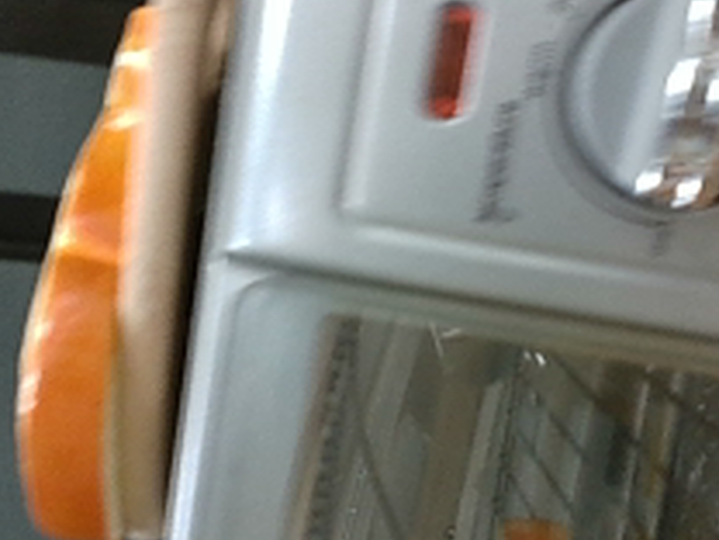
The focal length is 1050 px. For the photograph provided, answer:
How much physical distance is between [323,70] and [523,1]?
3.6 centimetres

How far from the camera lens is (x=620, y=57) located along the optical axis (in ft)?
0.55

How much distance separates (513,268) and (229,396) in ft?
0.19

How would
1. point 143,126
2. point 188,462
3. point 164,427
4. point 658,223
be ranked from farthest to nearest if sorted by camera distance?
1. point 164,427
2. point 143,126
3. point 188,462
4. point 658,223

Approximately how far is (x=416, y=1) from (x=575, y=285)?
5.5 cm

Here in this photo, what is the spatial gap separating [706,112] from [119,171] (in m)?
0.16

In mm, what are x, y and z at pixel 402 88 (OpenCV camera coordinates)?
(7, -31, 180)

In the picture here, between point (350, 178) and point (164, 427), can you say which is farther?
point (164, 427)

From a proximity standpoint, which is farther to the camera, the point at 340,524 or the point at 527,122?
the point at 340,524

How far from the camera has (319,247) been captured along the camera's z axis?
7.39 inches

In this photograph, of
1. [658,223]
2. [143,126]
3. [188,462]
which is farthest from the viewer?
[143,126]

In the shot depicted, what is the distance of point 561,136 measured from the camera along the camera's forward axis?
0.575 feet

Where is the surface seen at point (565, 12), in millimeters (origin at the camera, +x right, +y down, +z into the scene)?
(34, -42, 173)

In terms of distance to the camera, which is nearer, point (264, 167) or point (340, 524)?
point (264, 167)

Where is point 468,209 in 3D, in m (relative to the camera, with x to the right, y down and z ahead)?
(0.019, -0.010, 0.181)

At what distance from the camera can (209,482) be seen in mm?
203

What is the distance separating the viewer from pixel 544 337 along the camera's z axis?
0.19m

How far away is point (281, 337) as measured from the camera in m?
0.20

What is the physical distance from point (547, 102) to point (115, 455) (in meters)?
0.15

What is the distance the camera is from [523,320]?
0.18m

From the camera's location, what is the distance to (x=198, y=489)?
20.4cm

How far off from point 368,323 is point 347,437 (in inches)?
1.07

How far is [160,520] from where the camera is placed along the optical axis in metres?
0.31
